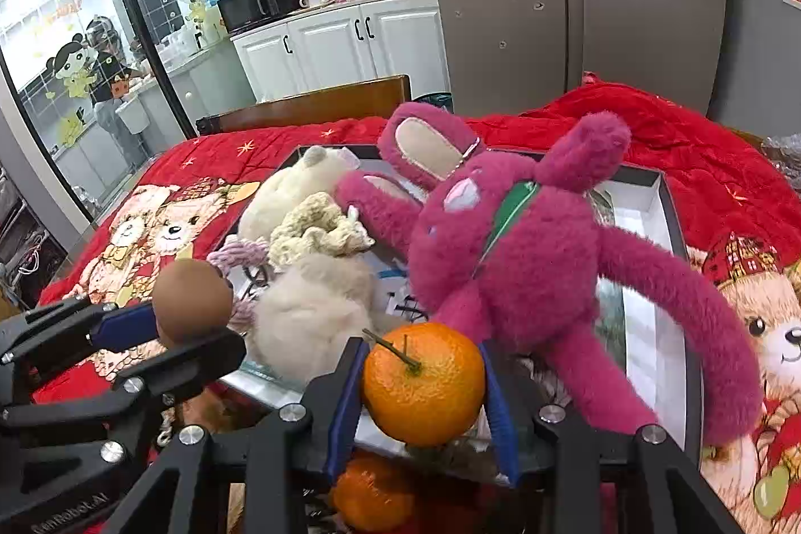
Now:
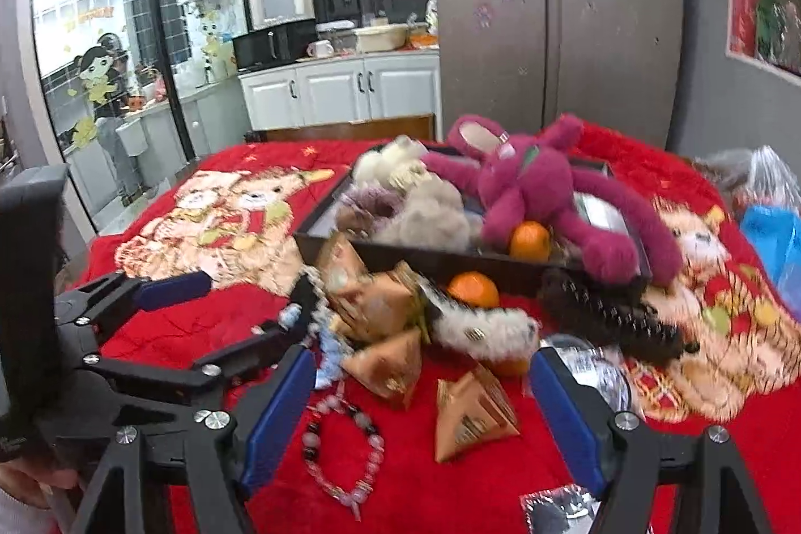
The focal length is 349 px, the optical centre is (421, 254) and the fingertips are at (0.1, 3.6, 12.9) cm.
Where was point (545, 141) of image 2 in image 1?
[548, 172]
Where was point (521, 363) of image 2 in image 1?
out of view
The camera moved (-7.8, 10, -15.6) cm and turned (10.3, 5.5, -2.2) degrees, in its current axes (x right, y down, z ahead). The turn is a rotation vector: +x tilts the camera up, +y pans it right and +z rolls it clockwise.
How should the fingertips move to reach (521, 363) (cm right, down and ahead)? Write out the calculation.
Same point in image 1: out of view, so can't triangulate
Estimated depth: about 20.6 cm
Right of the camera: about 6.3 cm
Down from the camera: about 6.9 cm
Offset = (right, down, depth) - fingertips = (6.3, 6.9, 20.6) - (0.1, 3.6, 12.9) = (6.2, 3.3, 7.7) cm
Between the fingers? no
